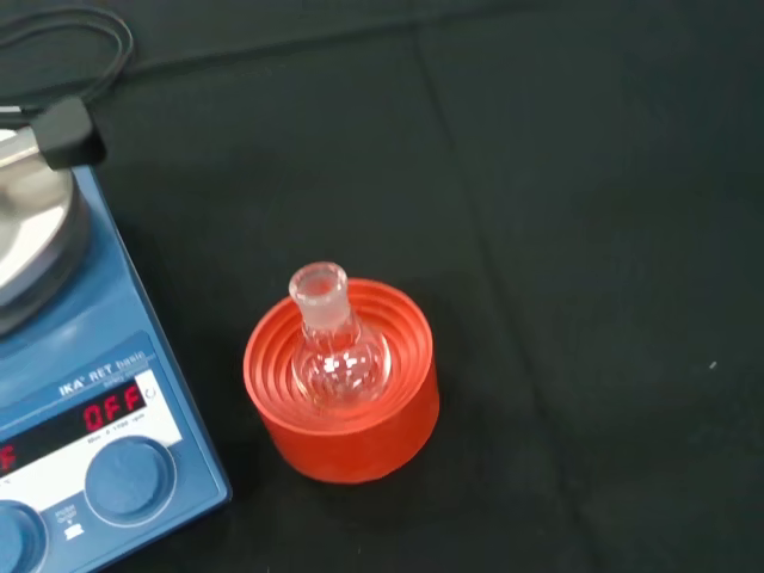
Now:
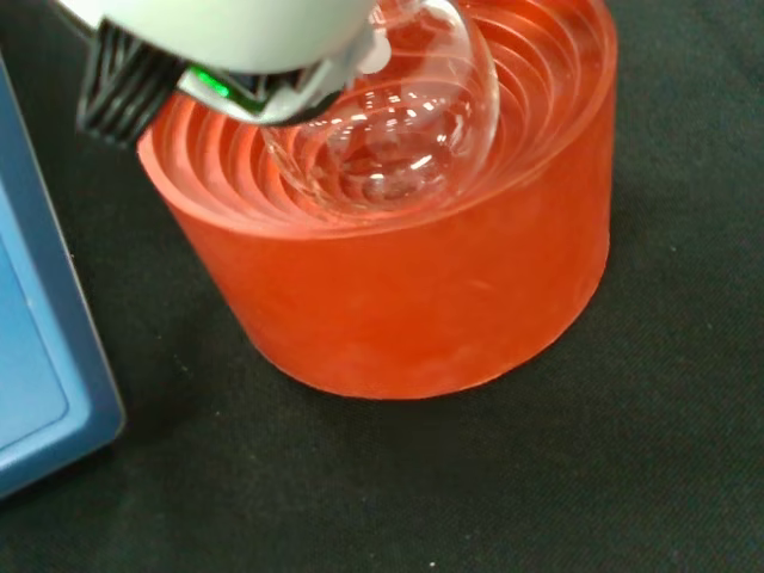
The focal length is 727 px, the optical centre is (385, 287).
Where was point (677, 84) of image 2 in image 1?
[479, 322]
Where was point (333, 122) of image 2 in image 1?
[322, 374]
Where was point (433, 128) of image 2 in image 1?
[361, 371]
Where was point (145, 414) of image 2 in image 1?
[233, 487]
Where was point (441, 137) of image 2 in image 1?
[364, 374]
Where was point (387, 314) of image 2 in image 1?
[343, 455]
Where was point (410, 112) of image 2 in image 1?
[353, 365]
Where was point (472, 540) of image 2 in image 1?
[374, 542]
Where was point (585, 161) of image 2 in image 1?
[419, 398]
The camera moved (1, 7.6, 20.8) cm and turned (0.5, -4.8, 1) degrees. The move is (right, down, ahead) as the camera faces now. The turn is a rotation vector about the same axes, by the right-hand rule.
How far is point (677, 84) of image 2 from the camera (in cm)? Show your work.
In image 1: (479, 322)
Lens distortion: small
Corrected for the turn = (479, 322) rotated by (-0.5, 4.8, -1) degrees = (542, 327)
Shift in y = 327 - 84 = 243 px
Pixels from centre = 327 - 287 = 40 px
Depth = (focal length × move down - pixels from centre × move ahead) / shift = (727 × 7.6 - 40 × 20.8) / 243 = (5525.2 - 832) / 243 = 4693.2 / 243 = 19.3 cm
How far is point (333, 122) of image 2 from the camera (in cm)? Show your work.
In image 1: (322, 374)
Lens distortion: small
Corrected for the turn = (322, 374) rotated by (-0.5, 4.8, -1) degrees = (385, 381)
Shift in y = 381 - 122 = 259 px
Pixels from centre = 381 - 287 = 94 px
Depth = (focal length × move down - pixels from centre × move ahead) / shift = (727 × 7.6 - 94 × 20.8) / 259 = (5525.2 - 1955.2) / 259 = 3570 / 259 = 13.8 cm
